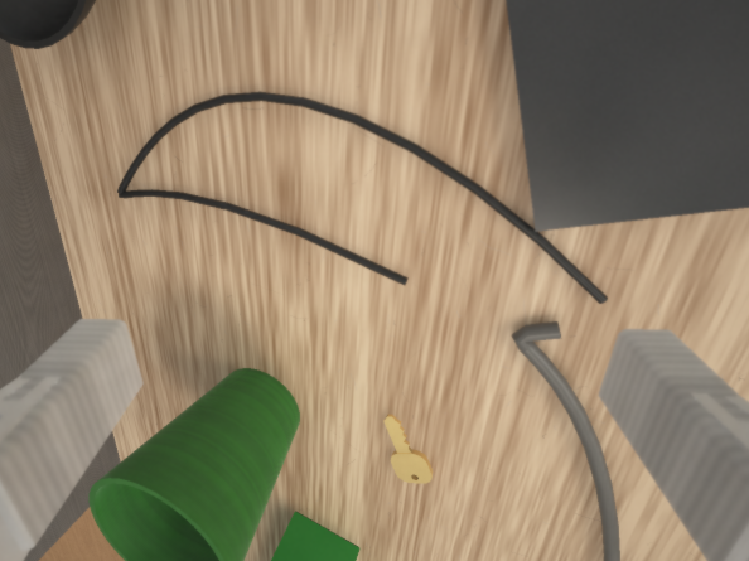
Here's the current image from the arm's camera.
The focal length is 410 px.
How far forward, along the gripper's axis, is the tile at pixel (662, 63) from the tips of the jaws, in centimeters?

approx. 6.2 cm

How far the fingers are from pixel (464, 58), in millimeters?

approx. 109 mm

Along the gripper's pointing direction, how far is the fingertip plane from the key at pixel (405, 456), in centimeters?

approx. 8.0 cm

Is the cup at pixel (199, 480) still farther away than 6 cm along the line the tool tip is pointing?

no

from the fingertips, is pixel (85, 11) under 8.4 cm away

no

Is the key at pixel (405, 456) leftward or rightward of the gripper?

right

